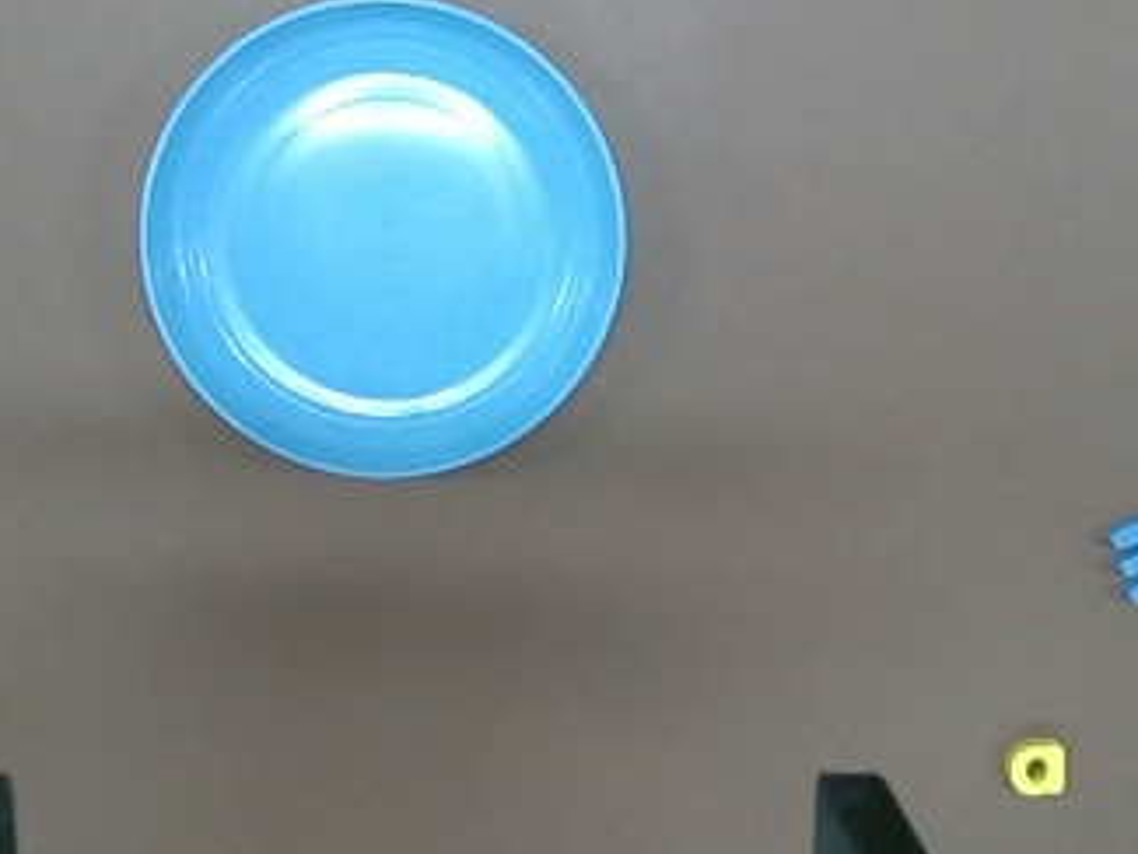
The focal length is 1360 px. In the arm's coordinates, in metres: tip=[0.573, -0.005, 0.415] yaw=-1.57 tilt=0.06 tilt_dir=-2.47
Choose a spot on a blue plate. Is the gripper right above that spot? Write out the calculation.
Blue plate: at (379, 190)
Going straight down, the gripper lands at: (445, 309)
Offset right in the image ≈ -0.026 m
Offset up in the image ≈ 0.051 m
Image right, in the arm's axes = (cos(yaw), sin(yaw)) = (cos(-1.57), sin(-1.57)) = (0.001, -1.000)
Image up, in the arm's axes = (-sin(yaw), cos(yaw)) = (1.000, 0.001)
Move = offset right × image right + offset up × image up = -0.026 × (0.001, -1.000) + 0.051 × (1.000, 0.001) = (0.051, 0.026) m
Goal = tip + move = (0.573, -0.005) + (0.051, 0.026) = (0.624, 0.021) m
Length of the move = √(0.051² + 0.026²) = 0.057 m
Lined up (within 0.02 m)? 0.057 ≥ 0.02, so no
